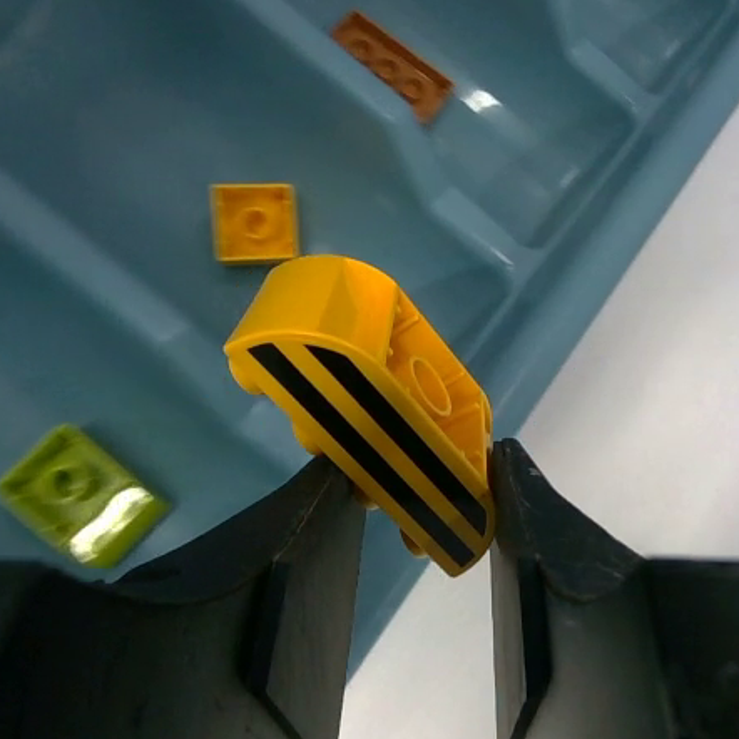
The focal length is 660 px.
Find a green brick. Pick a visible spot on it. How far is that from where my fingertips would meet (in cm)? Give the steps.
Where the fingertips would meet: pixel (421, 452), depth ≈ 14.9 cm
Green brick: pixel (69, 492), depth ≈ 23.2 cm
Ahead = object depth − fingertip depth = 23.2 − 14.9 = 8.3 cm
Right of the fingertips ≈ -12.9 cm
Down from the fingertips ≈ 2.4 cm
Straight-line distance = √(ahead² + right² + down²) = √(8.3² + (-12.9)² + 2.4²) = 15.5 cm
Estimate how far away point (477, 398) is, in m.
0.134
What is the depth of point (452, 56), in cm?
34.3
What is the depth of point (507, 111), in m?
0.345
